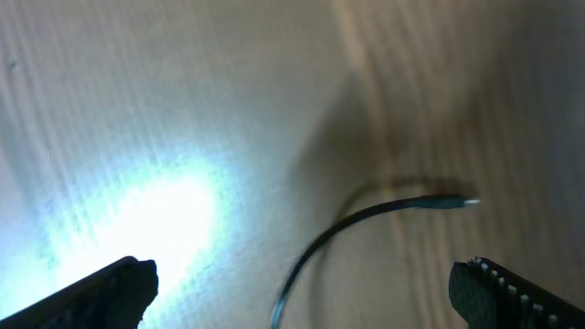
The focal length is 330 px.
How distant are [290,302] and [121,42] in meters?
0.171

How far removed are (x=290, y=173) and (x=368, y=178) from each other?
4.2 cm

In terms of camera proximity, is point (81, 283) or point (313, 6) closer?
point (81, 283)

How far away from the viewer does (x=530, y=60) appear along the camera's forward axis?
16.8cm

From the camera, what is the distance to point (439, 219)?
7.05 inches

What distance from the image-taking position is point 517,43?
0.550ft

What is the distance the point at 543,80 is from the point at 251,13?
0.160 metres

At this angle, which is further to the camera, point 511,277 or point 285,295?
point 285,295

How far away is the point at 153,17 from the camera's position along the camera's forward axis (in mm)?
177

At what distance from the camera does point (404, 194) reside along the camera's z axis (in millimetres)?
178

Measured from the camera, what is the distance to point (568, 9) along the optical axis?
0.165 metres

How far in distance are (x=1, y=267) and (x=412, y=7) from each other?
27.2 centimetres

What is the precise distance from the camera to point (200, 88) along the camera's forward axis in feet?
0.589

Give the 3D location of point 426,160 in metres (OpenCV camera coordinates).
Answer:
(0.073, -0.002, 0.176)

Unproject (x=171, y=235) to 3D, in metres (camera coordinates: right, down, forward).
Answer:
(-0.068, 0.039, 0.188)

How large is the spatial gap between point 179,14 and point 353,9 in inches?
3.65

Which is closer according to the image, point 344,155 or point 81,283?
point 81,283

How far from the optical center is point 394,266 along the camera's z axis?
0.183 metres

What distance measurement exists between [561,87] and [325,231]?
0.148 meters

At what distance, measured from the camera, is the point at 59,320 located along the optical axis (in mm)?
67

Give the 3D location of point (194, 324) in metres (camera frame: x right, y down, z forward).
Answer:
(-0.056, 0.092, 0.193)
